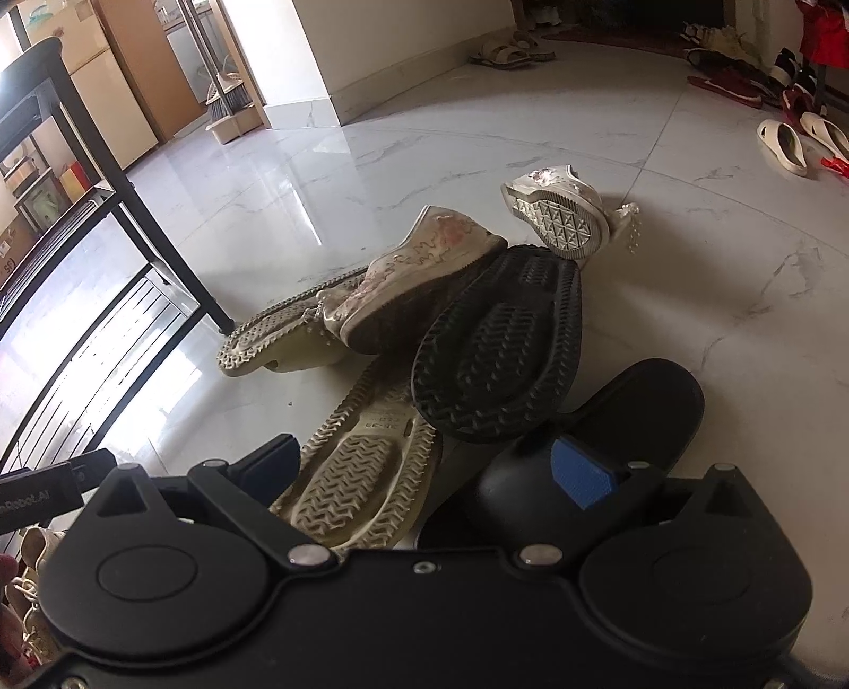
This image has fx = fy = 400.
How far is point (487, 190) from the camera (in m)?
0.587
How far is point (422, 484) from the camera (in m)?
0.260
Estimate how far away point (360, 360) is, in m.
0.434
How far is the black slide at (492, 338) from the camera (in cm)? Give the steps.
True size ≈ 11.6 cm
Edges: (441, 313), (573, 379)
Size in pixels = √((573 − 441)² + (379 − 313)²) = 148 px
Depth = focal length × true size / size in pixels = 400 × 11.6 / 148 = 31.4 cm
